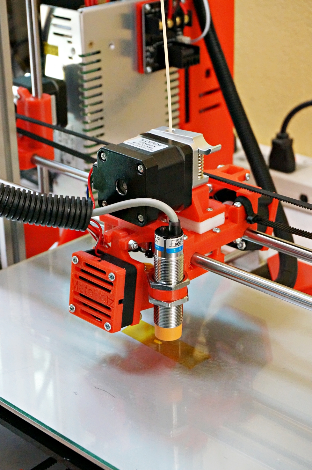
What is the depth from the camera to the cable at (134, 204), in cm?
58.6
